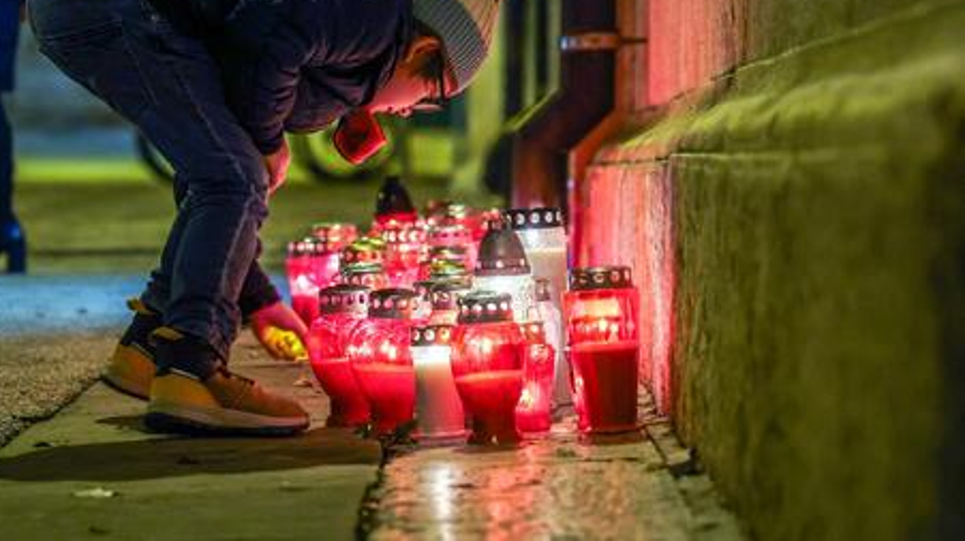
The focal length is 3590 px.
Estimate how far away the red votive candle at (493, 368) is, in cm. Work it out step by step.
Opposite edges: (491, 291), (484, 445)
Real span ≈ 24.9 cm
Span in pixels = √((491 − 484)² + (445 − 291)²) = 154 px
Distance from the camera = focal length × real span ÷ span in pixels = 3590 × 24.9 ÷ 154 = 580.5 cm
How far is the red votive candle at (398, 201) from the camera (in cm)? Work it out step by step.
Opposite edges: (386, 176), (386, 227)
Real span ≈ 13.2 cm
Span in pixels = 227 − 176 = 51 px
Distance from the camera = focal length × real span ÷ span in pixels = 3590 × 13.2 ÷ 51 = 929.2 cm
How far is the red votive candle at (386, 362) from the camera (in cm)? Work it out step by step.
Opposite edges: (381, 288), (383, 438)
Real span ≈ 25.8 cm
Span in pixels = √((383 − 381)² + (438 − 288)²) = 150 px
Distance from the camera = focal length × real span ÷ span in pixels = 3590 × 25.8 ÷ 150 = 617.5 cm
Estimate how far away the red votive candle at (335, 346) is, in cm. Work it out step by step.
Opposite edges: (338, 284), (338, 428)
Real span ≈ 25.9 cm
Span in pixels = 428 − 284 = 144 px
Distance from the camera = focal length × real span ÷ span in pixels = 3590 × 25.9 ÷ 144 = 645.7 cm
